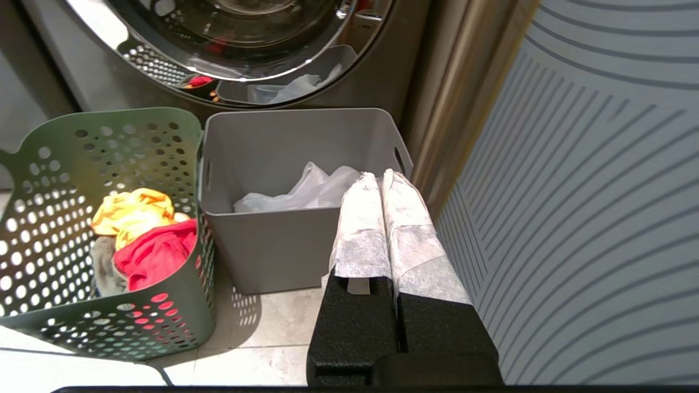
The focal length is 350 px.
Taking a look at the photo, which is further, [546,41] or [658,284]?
[546,41]

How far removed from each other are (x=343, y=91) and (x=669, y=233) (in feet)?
1.944

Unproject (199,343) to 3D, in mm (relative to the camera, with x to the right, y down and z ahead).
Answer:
(-275, 272, 638)

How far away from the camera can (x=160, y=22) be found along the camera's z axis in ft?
1.891

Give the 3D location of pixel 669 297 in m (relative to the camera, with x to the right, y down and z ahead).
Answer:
(0.162, 0.053, 0.177)

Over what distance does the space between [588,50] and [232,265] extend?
58.1 centimetres

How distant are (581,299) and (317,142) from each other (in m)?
0.602

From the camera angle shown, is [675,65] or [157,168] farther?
[157,168]

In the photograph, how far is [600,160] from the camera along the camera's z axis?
21.8cm

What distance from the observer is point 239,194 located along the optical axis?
79.6 centimetres

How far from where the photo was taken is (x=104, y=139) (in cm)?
65.3

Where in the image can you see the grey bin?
[284, 245]

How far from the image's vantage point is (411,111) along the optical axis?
778 millimetres

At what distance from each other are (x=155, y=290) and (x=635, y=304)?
47.6cm

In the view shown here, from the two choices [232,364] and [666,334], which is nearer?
[666,334]

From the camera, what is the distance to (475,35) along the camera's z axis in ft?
0.746

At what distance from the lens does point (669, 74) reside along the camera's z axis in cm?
17.9

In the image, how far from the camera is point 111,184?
712 millimetres
